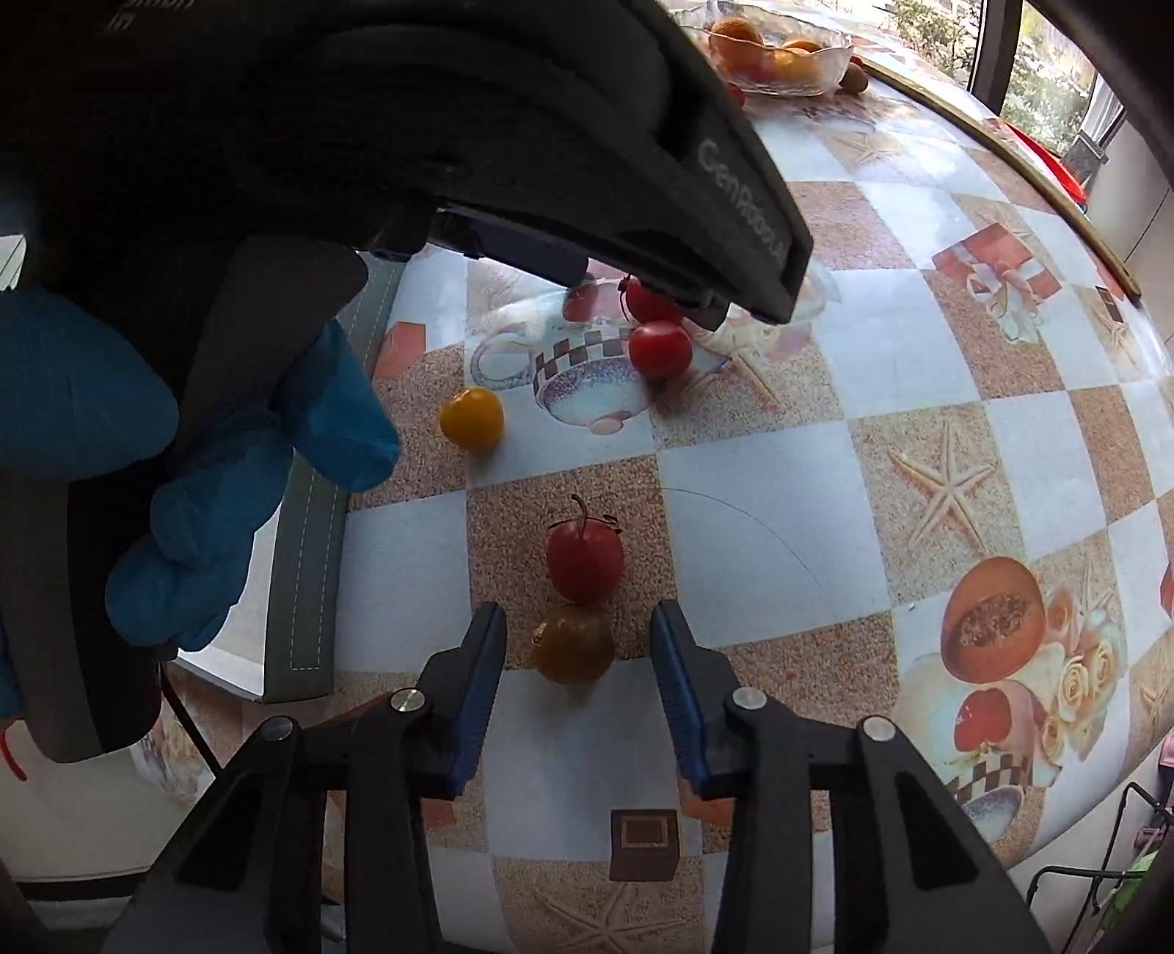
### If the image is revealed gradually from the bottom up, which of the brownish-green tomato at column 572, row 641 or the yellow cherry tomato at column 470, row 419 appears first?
the brownish-green tomato

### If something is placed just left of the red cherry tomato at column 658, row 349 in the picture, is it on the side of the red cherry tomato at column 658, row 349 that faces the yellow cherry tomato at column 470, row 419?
yes

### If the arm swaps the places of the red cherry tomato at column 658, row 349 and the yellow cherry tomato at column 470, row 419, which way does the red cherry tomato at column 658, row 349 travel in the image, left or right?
left

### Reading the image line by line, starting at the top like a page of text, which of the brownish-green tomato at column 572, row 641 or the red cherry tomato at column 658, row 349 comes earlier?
the red cherry tomato

